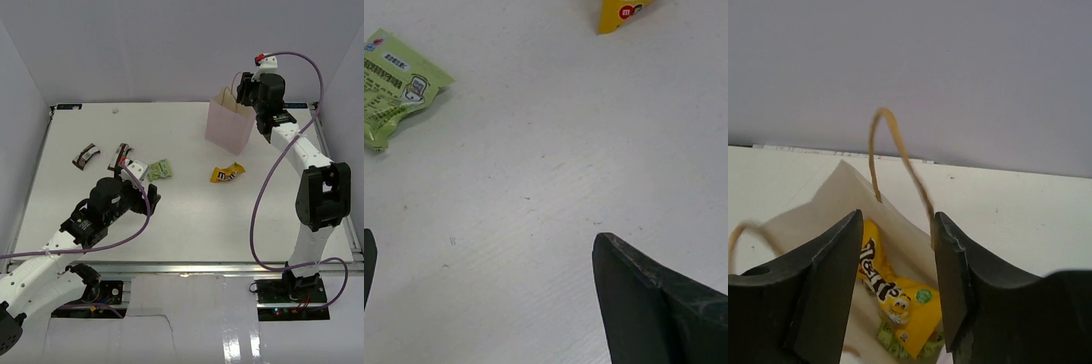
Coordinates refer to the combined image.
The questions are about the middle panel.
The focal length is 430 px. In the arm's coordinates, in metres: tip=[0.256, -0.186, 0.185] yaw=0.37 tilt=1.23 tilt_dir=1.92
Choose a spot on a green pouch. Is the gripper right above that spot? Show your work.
Green pouch: at (376, 88)
Spot straight below the gripper: (480, 295)
Error right in the picture ≈ -0.090 m
Error up in the picture ≈ 0.165 m
Picture right, in the arm's axes = (cos(yaw), sin(yaw)) = (cos(0.37), sin(0.37)) = (0.932, 0.362)
Picture up, in the arm's axes = (-sin(yaw), cos(yaw)) = (-0.362, 0.932)
Move = error right × picture right + error up × picture up = -0.090 × (0.932, 0.362) + 0.165 × (-0.362, 0.932) = (-0.144, 0.121) m
Target = tip + move = (0.256, -0.186) + (-0.144, 0.121) = (0.112, -0.065) m
Distance to move = √((-0.144)² + 0.121²) = 0.188 m
Lined up (within 0.02 m)? 0.188 ≥ 0.02, so no
